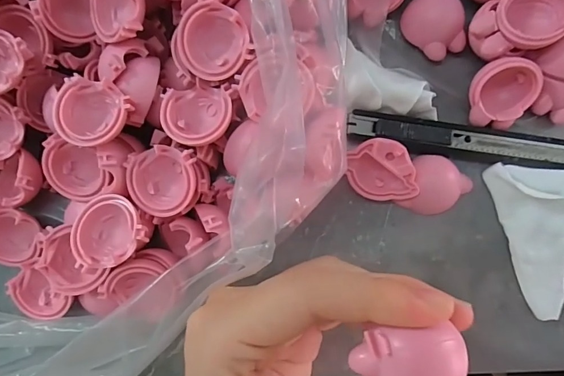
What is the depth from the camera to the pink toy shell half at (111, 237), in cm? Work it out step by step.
Opposite edges: (71, 232), (152, 232)
Real size across the view ~ 3.4 cm
Size in the image = 152 - 71 = 81 px
Focal length ~ 390 px
Distance from the camera = focal length * real size / size in the image = 390 * 3.4 / 81 = 16.4 cm
